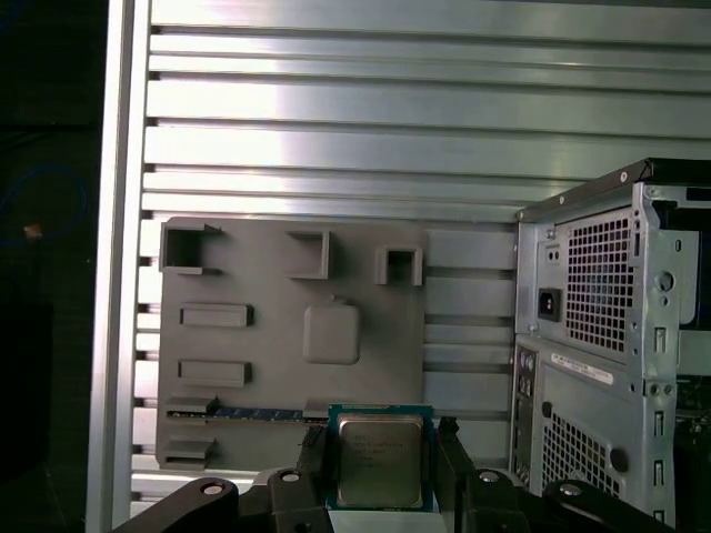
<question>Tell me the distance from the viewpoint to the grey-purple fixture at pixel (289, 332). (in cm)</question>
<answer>Looking through the camera, the grey-purple fixture at pixel (289, 332) is about 36 cm away.</answer>
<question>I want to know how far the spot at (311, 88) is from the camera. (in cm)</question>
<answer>From the viewpoint of this photo, the spot at (311, 88) is 38 cm away.</answer>
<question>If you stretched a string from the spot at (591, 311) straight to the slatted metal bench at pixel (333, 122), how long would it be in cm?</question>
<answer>Taking depth into account, the spot at (591, 311) and the slatted metal bench at pixel (333, 122) are 25 cm apart.</answer>
